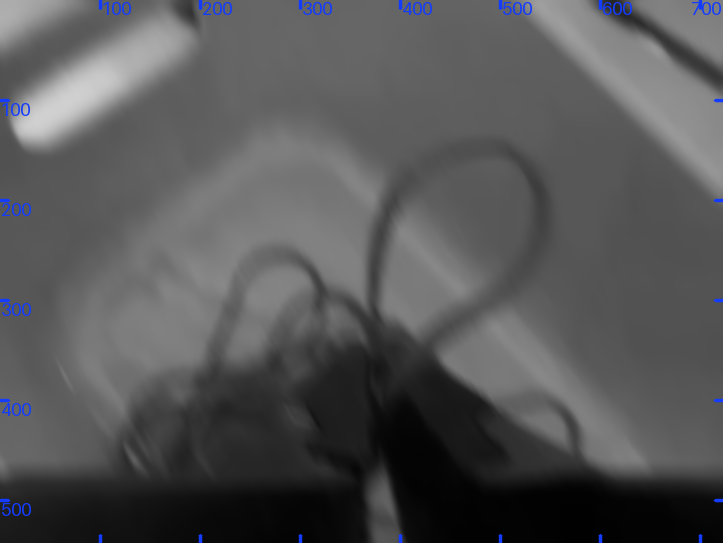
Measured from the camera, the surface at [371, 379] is 8.7 centimeters away.
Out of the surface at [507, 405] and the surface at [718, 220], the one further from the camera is the surface at [507, 405].
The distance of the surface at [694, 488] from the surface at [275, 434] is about 4.5 centimeters.
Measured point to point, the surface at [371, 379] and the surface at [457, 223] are 9.7 centimeters apart.
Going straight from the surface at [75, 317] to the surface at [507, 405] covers 13.8 centimeters.
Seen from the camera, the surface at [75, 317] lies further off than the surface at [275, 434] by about 8.4 centimeters.
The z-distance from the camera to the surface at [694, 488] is 3.6 centimeters.
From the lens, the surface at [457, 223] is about 17.3 centimeters away.
